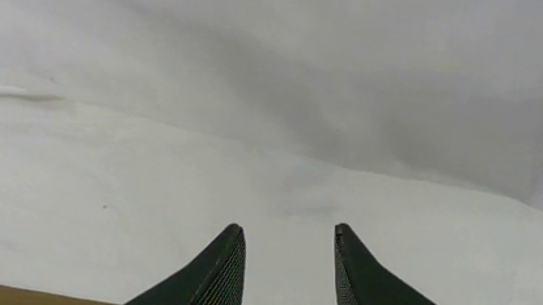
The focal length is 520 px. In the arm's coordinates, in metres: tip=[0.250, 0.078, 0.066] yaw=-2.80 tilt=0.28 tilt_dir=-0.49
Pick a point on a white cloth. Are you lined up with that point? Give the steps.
White cloth: at (284, 45)
Spot straight below the gripper: (318, 129)
Gap right in the picture ≈ -0.011 m
Gap up in the picture ≈ 0.034 m
Picture right, in the arm's axes = (cos(yaw), sin(yaw)) = (cos(-2.80), sin(-2.80)) = (-0.942, -0.335)
Picture up, in the arm's axes = (-sin(yaw), cos(yaw)) = (0.335, -0.942)
Move = gap right · picture right + gap up · picture up = -0.011 · (-0.942, -0.335) + 0.034 · (0.335, -0.942) = (0.022, -0.028) m
Target = tip + move = (0.250, 0.078) + (0.022, -0.028) = (0.272, 0.050) m
Length of the move = √(0.022² + (-0.028)²) = 0.036 m
Lined up (within 0.02 m)? 0.036 ≥ 0.02, so no
